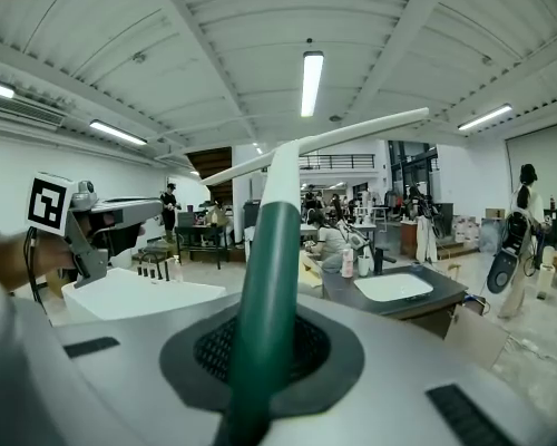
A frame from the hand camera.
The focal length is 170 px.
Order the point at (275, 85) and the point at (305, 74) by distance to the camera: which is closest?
The point at (305, 74) is the nearer one.

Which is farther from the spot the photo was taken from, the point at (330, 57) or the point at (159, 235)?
The point at (159, 235), it's more distant.

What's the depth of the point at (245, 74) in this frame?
Roughly 1.60 m from the viewpoint.

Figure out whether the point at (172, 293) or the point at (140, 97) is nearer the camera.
the point at (172, 293)

